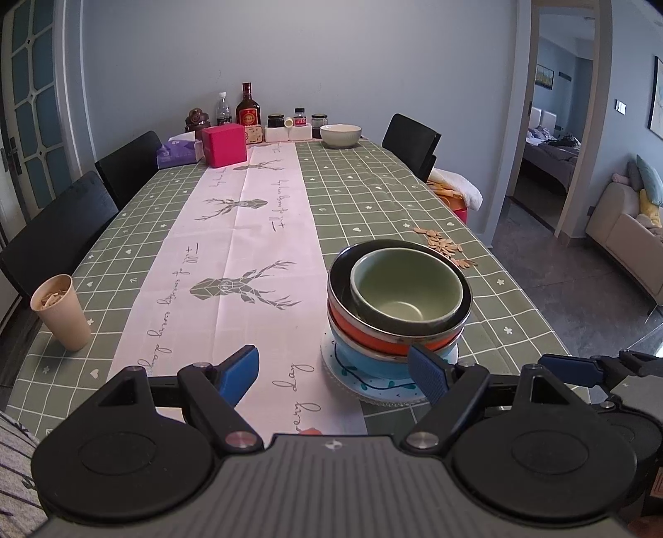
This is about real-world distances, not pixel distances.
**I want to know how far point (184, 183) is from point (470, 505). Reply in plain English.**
The Euclidean distance from point (184, 183) to point (470, 505) measures 35.4 inches.

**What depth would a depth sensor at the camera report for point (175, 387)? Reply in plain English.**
The distance between the lens and point (175, 387) is 3.5 inches.

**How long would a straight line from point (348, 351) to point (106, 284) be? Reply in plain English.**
Measured point to point, point (348, 351) and point (106, 284) are 16.8 inches apart.

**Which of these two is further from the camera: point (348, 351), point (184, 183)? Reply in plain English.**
When point (348, 351) and point (184, 183) are compared by camera distance, the farther is point (184, 183).

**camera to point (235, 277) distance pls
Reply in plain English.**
In this image, the depth of point (235, 277) is roughly 17.3 inches.

